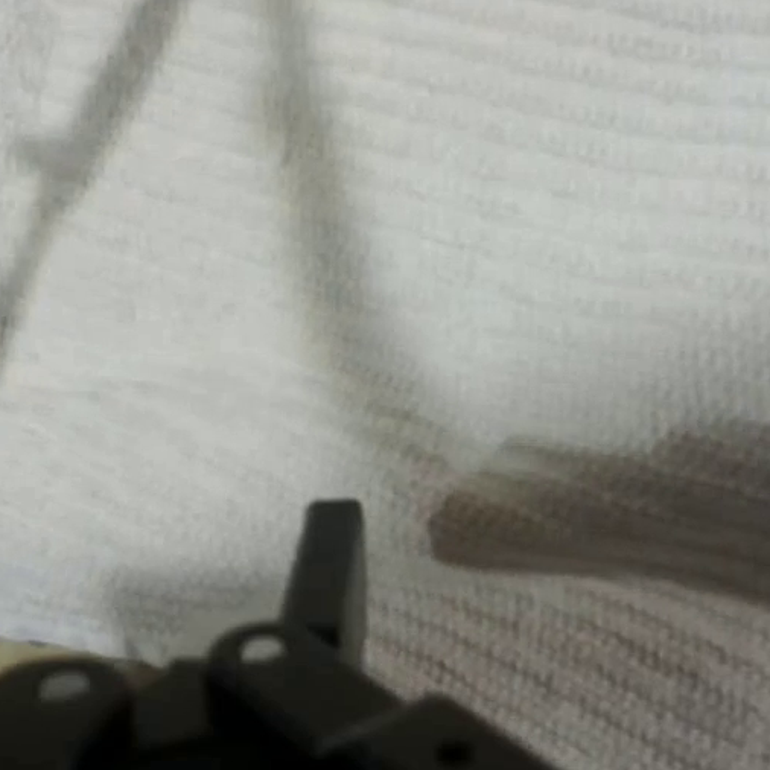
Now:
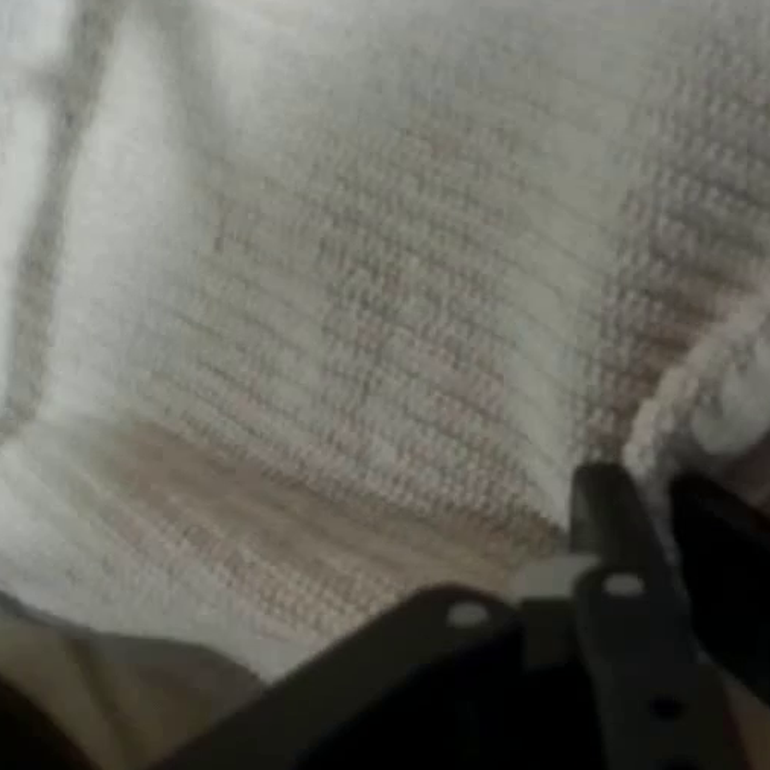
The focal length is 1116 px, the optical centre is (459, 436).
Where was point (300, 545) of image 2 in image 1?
hidden
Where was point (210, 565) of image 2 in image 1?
hidden
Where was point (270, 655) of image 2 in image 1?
out of view
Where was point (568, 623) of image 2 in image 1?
on the gripper
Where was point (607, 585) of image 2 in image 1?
on the gripper
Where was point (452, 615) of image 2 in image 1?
on the gripper
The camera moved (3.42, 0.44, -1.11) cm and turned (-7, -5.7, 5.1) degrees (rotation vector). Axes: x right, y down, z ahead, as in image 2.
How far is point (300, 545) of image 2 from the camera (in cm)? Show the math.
Match in image 1: hidden, so can't triangulate
Depth by eye ≈ 20.4 cm
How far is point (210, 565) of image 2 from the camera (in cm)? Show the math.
Match in image 1: hidden, so can't triangulate
Depth by eye ≈ 21.0 cm
